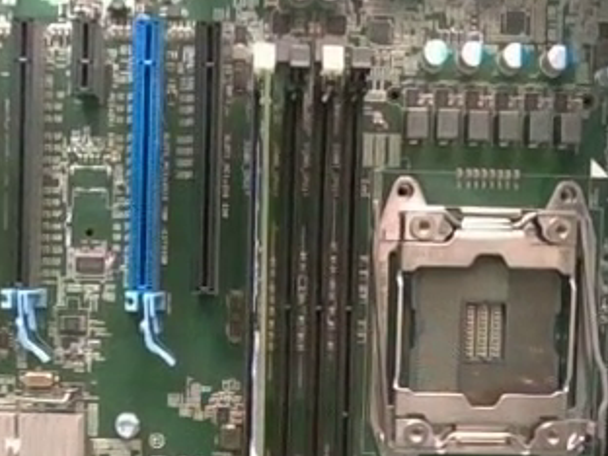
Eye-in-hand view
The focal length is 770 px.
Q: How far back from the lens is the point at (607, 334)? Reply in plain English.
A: From the viewpoint of this photo, the point at (607, 334) is 0.271 m away.
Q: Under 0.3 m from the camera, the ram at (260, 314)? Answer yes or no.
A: Yes.
